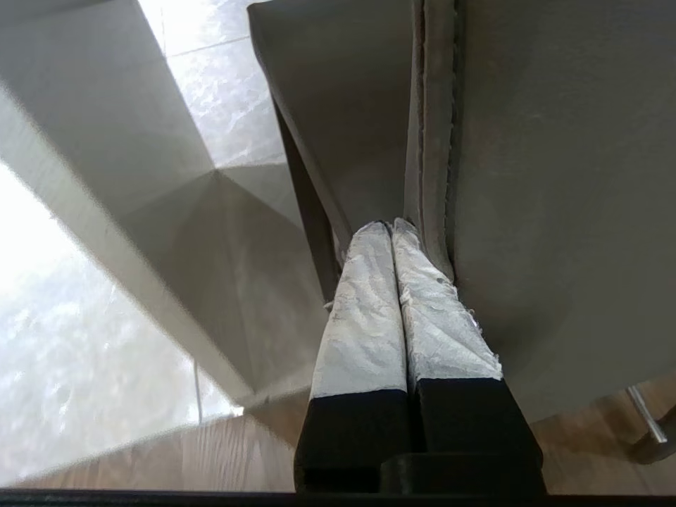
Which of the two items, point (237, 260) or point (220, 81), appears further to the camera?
point (220, 81)

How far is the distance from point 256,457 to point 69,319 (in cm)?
50.9

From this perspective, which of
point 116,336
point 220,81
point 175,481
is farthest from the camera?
point 220,81

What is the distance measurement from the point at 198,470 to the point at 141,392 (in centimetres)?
19.2

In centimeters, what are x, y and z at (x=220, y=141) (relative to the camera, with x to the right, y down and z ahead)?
(-33.3, -32.1, 132.1)

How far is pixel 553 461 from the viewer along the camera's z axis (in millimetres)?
734

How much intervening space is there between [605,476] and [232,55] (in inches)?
62.84

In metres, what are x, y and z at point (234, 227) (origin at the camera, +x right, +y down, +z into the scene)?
(-0.243, -0.062, 1.097)

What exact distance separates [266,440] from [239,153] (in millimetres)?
793

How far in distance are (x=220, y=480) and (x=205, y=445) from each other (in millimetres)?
65

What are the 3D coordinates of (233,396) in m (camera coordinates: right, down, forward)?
(-0.189, 0.260, 0.835)

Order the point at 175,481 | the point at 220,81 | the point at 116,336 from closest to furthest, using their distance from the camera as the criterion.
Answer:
the point at 175,481 < the point at 116,336 < the point at 220,81

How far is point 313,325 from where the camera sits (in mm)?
918

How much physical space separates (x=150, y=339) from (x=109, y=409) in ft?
0.484

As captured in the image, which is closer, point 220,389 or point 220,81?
point 220,389

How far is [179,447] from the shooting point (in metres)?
0.786

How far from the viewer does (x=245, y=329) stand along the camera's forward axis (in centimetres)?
92.3

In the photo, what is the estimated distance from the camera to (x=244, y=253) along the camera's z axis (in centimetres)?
104.5

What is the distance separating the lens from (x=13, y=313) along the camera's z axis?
38.69 inches

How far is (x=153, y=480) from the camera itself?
0.758 meters

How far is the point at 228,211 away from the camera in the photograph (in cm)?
112.8

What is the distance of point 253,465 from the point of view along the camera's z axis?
762 mm
